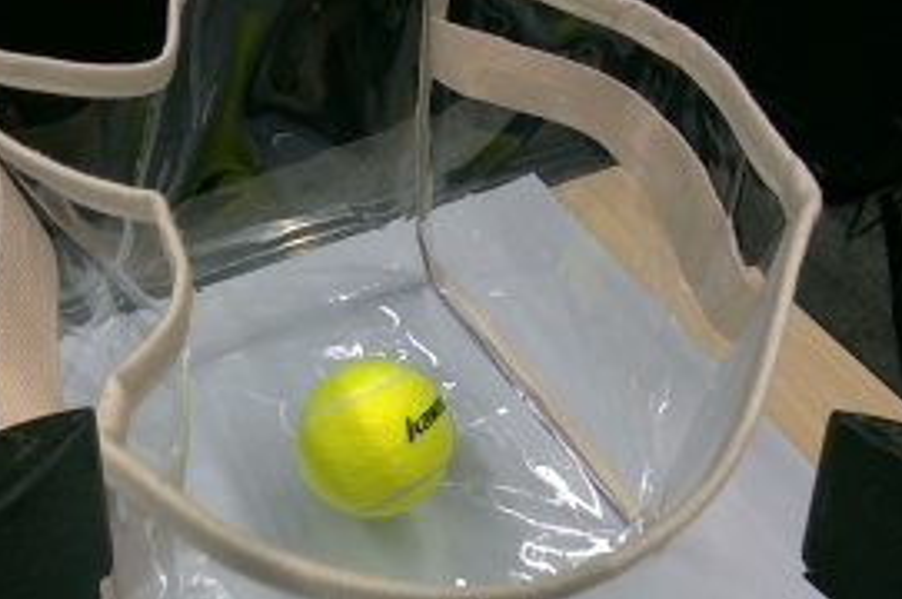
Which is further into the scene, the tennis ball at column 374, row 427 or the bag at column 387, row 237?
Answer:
the bag
